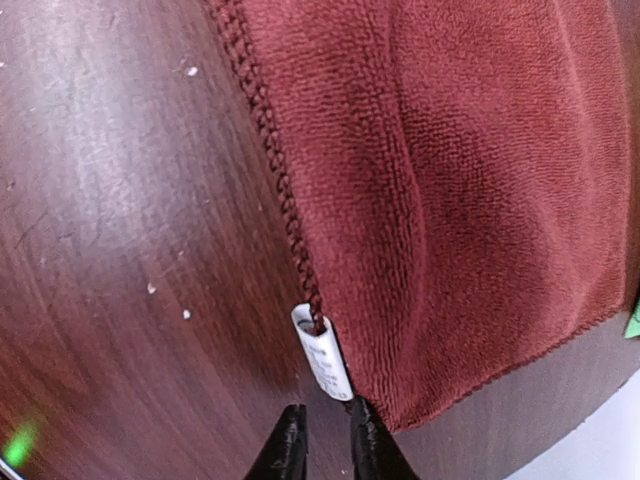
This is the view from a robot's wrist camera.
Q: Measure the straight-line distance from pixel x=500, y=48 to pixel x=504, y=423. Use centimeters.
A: Approximately 16.7 centimeters.
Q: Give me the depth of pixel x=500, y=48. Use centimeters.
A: Approximately 7.9 centimeters.
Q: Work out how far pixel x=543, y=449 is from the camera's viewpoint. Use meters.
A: Approximately 0.170 meters.
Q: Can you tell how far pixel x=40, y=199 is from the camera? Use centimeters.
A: Approximately 6.7 centimeters.
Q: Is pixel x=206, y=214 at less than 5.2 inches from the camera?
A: Yes.
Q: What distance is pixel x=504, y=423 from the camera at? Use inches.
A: Approximately 5.5 inches.
